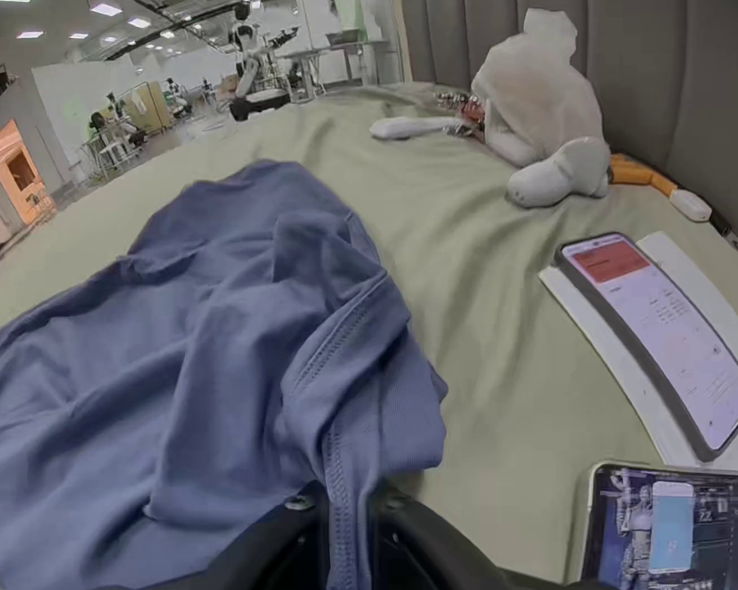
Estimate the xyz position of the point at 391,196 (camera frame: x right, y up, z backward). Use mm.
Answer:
(20, 87, -276)

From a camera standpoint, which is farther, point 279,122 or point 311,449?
point 279,122

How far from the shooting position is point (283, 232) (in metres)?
0.186

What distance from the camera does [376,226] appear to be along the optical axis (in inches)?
9.49

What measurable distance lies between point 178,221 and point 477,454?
29.6 centimetres

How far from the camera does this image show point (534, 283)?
18.1 cm

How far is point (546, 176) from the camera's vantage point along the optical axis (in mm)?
252

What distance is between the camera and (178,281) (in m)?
0.209

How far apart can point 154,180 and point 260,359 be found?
582 millimetres

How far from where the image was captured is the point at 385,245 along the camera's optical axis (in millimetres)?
222

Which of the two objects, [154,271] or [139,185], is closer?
[154,271]

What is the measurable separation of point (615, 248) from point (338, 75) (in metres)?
5.147

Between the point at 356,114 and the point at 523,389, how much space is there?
0.562 meters

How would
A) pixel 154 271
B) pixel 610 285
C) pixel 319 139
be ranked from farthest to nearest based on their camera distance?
pixel 319 139 > pixel 154 271 > pixel 610 285

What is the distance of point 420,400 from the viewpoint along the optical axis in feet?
0.405

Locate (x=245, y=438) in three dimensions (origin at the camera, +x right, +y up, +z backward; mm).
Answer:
(-51, -59, -117)

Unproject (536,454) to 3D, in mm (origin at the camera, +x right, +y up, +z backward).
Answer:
(70, -62, -109)

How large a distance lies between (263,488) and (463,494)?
0.081 metres

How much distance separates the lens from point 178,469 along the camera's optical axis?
0.347 feet

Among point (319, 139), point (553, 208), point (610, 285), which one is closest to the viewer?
point (610, 285)

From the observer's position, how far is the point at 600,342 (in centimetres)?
14.5

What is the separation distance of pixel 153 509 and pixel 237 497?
4.1cm
